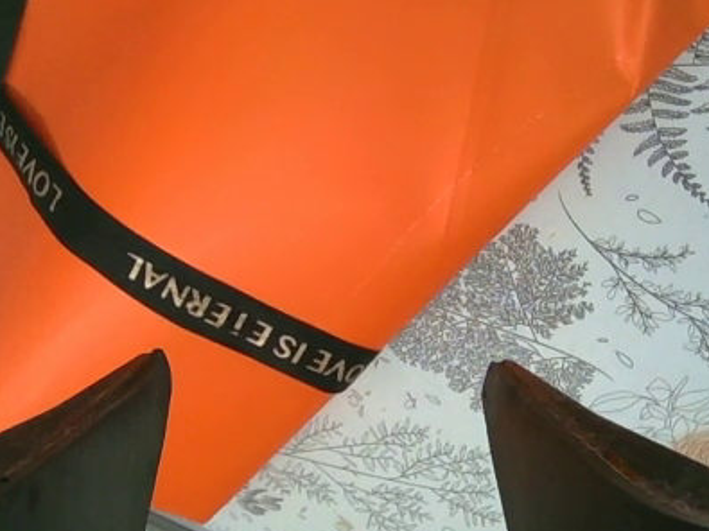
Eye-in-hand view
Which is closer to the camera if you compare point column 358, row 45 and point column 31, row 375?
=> point column 358, row 45
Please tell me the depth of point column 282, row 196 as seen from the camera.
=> 26.1 centimeters
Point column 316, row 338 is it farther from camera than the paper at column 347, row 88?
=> yes
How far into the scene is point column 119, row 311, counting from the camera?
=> 28.5 centimeters
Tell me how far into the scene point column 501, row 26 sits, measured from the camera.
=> 22.6 centimeters
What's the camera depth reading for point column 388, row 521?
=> 36.7 centimeters
